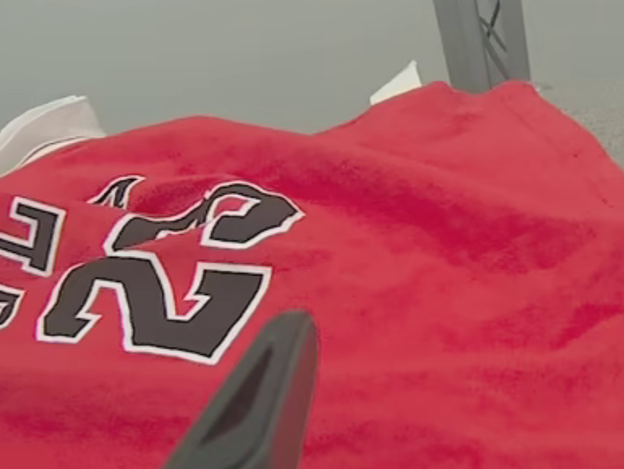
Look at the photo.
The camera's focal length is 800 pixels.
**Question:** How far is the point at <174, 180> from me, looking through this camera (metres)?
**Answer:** 0.330

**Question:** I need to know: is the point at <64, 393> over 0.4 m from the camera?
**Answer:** nope

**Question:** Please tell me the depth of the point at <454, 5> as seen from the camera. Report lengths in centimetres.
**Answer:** 65.0

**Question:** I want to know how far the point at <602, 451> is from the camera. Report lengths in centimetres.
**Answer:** 17.4

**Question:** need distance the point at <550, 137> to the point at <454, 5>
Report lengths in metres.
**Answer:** 0.366

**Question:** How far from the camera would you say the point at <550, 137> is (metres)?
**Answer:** 0.315

